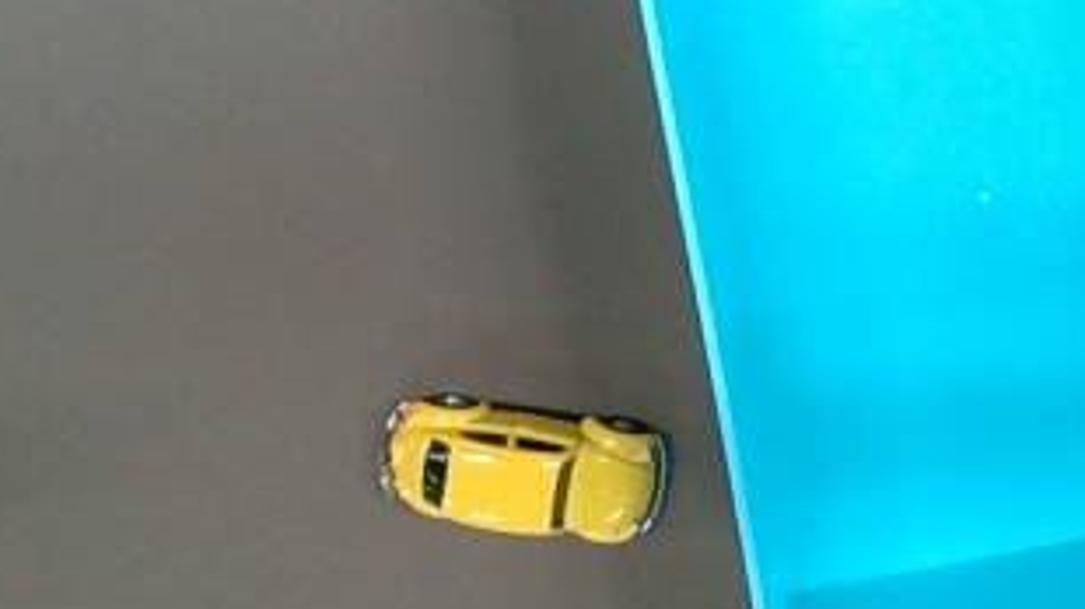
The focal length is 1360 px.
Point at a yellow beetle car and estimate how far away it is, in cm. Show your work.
Pixel: (488, 463)
Endpoints: (382, 449), (663, 489)
Size in pixels = sqrt((663 - 382)^2 + (489 - 449)^2) = 284 px
Real size: about 11.1 cm
Distance = focal length * real size / size in pixels = 1360 * 11.1 / 284 = 53.2 cm
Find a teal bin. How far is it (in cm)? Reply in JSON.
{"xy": [1030, 43], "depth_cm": 51.5}
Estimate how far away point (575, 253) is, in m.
0.53
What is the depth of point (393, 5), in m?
0.51
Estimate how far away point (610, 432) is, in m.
0.53
